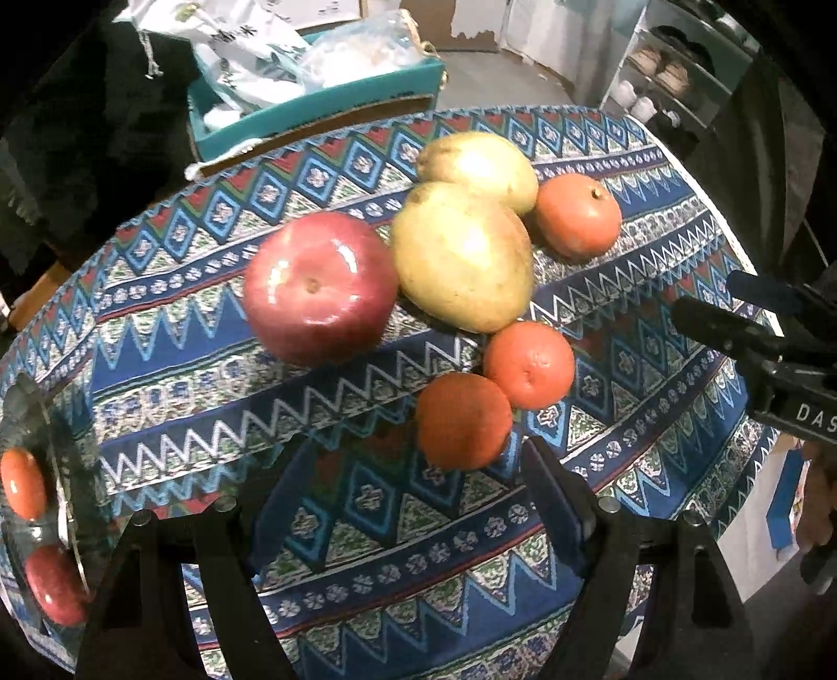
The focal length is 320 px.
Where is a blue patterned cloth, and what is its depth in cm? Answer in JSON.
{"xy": [408, 567], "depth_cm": 13.4}
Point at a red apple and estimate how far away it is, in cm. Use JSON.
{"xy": [320, 284], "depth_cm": 12.1}
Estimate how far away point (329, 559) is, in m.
0.131
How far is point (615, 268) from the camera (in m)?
0.208
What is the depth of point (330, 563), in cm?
13.0
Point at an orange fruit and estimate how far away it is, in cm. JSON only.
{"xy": [463, 414], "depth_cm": 12.6}
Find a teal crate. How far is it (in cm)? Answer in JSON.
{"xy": [417, 81], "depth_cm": 32.3}
